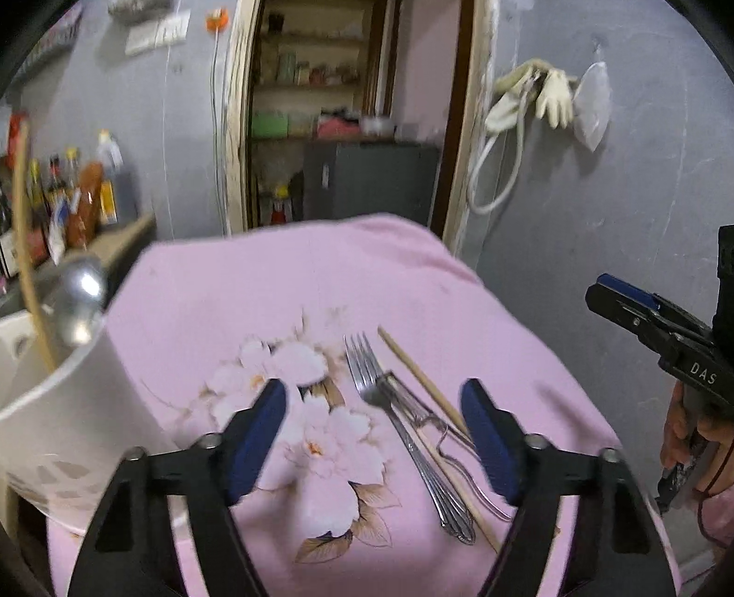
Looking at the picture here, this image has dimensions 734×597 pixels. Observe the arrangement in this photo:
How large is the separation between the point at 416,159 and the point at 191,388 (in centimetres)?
123.3

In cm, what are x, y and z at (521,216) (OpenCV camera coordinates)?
(49.6, -26.9, 80.1)

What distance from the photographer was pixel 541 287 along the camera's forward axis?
76.3 centimetres

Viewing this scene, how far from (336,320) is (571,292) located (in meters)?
0.714

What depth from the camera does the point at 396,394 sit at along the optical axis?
210 mm

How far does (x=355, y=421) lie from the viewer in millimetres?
188

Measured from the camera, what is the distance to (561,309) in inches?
27.43

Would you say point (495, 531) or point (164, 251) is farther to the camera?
point (164, 251)

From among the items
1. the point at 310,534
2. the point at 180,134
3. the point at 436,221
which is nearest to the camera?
the point at 310,534

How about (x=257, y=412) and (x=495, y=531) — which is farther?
(x=495, y=531)

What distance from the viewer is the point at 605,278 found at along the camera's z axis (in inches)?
6.90

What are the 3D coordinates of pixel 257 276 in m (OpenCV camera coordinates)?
(-0.133, -0.027, 0.328)

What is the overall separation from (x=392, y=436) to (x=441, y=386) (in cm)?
6.3

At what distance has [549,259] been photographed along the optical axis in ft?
2.372

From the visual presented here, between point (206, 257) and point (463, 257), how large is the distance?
35.17 inches

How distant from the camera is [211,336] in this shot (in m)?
0.239

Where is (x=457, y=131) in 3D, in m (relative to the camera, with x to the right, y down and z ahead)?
(0.303, -0.571, 0.820)

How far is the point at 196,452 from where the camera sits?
0.202 feet

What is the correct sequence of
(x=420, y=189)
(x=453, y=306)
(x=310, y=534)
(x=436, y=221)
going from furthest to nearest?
1. (x=420, y=189)
2. (x=436, y=221)
3. (x=453, y=306)
4. (x=310, y=534)

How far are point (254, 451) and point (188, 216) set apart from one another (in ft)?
2.446

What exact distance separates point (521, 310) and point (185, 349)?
3.067 feet

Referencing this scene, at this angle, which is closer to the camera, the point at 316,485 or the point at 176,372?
the point at 316,485

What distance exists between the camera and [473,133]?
0.769 meters
